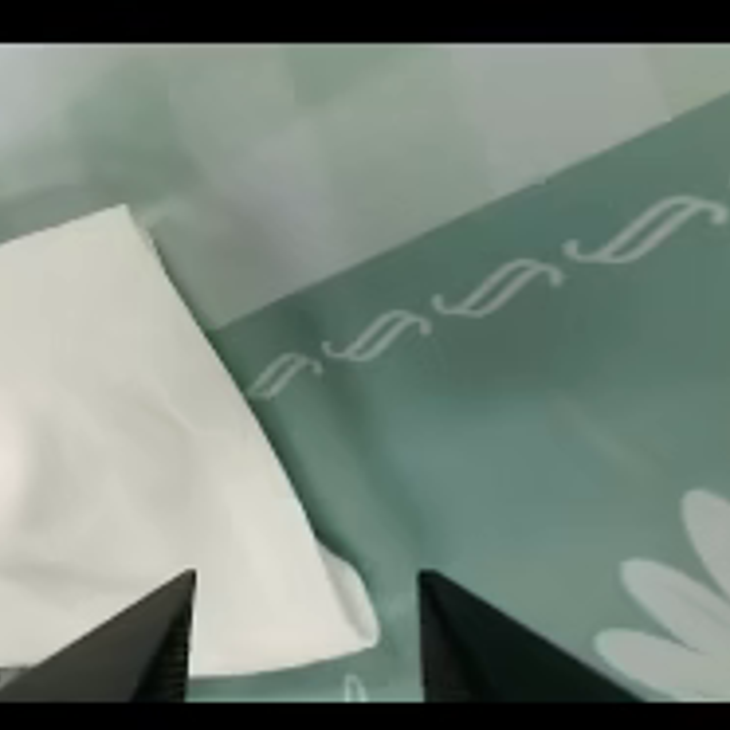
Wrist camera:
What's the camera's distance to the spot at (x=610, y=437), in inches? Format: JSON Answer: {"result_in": 8.4}
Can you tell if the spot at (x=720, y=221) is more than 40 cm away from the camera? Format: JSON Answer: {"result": false}
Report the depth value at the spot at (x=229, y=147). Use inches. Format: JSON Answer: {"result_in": 9.9}
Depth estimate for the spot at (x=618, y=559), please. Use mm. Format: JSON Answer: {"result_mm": 217}
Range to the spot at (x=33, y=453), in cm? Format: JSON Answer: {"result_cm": 29.2}
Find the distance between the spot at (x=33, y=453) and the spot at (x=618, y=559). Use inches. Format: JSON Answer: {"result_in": 7.4}
